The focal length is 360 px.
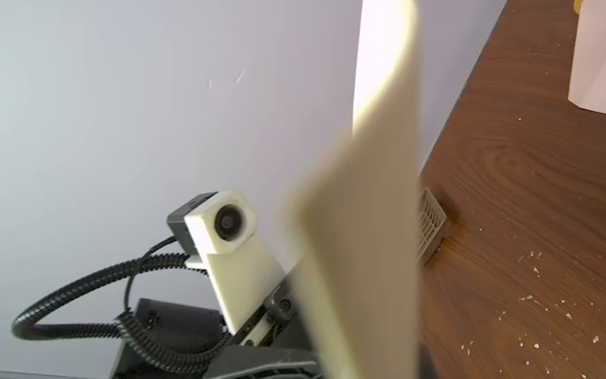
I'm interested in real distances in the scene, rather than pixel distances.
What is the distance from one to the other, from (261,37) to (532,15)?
0.472 m

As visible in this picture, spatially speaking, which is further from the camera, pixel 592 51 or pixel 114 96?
pixel 114 96

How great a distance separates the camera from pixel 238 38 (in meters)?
0.584

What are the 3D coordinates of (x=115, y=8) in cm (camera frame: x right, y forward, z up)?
(-24.7, 54.3, 23.1)

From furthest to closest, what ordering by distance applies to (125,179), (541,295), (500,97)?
(125,179)
(500,97)
(541,295)

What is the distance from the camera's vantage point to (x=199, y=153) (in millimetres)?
628

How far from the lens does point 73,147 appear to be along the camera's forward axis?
593mm

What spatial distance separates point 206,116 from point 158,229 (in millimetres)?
189

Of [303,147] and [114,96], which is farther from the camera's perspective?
[303,147]

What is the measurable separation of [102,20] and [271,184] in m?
0.320

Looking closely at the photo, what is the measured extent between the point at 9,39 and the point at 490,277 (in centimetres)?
68.1

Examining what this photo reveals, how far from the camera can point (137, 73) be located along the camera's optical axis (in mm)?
575

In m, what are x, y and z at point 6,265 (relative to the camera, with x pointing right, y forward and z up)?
(-0.407, 0.630, -0.096)

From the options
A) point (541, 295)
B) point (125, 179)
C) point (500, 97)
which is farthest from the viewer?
point (125, 179)

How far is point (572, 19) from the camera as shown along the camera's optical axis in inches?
18.34

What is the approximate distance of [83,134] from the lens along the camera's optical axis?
590 mm

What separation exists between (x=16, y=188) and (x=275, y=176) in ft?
1.129

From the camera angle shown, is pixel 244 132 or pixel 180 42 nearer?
pixel 180 42

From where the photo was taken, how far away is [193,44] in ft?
1.890

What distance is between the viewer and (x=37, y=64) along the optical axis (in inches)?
21.65

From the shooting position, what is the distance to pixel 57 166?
1.960 feet

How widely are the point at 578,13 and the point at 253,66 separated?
1.667 ft

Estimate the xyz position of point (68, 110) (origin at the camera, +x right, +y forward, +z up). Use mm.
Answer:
(-313, 576, 104)
